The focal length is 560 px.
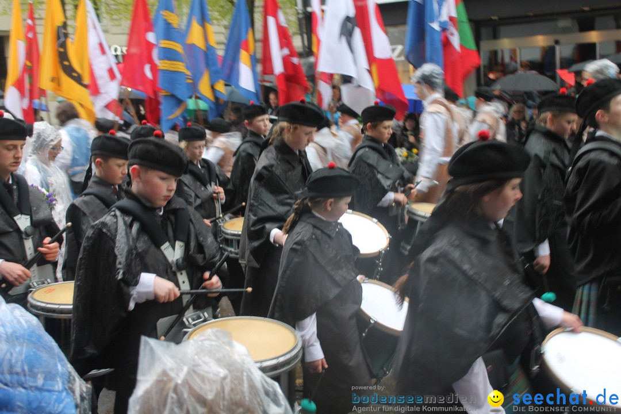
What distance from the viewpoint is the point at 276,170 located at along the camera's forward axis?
4609 millimetres

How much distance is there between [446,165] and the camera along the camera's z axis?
644 cm

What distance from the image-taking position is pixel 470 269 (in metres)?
2.42

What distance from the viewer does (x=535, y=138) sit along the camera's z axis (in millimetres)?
5051

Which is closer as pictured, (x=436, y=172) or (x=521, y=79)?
(x=436, y=172)

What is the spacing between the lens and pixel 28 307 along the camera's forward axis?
11.7 feet

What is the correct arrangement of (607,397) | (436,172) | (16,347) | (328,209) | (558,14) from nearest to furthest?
(16,347) → (607,397) → (328,209) → (436,172) → (558,14)

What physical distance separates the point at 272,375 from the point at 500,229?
1.30 m

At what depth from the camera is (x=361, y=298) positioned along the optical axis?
12.0ft

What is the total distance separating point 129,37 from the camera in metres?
7.87

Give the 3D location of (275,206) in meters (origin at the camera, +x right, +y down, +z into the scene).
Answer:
(-0.29, 0.00, 4.54)

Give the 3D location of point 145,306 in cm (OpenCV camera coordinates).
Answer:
(-90, 55, 307)

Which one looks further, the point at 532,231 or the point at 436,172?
the point at 436,172

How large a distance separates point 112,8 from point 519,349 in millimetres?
19403

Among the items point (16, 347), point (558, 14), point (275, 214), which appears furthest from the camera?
point (558, 14)

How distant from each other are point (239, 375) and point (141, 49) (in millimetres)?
7069

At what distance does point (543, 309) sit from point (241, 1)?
6384 millimetres

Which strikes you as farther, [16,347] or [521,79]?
[521,79]

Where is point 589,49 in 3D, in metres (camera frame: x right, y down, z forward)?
(7.33, -4.14, 14.71)

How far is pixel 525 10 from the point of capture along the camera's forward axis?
49.3 feet

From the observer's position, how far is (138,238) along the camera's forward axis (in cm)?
300

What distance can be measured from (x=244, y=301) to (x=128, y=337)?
65.9 inches

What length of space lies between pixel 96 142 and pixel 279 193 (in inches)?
57.7
